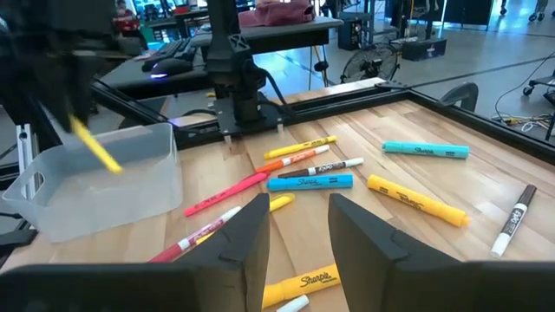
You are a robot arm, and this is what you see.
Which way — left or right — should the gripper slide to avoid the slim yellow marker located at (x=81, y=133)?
right
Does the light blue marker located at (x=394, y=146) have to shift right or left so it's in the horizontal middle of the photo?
left
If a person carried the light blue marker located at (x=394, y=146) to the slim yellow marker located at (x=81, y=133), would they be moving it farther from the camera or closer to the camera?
closer
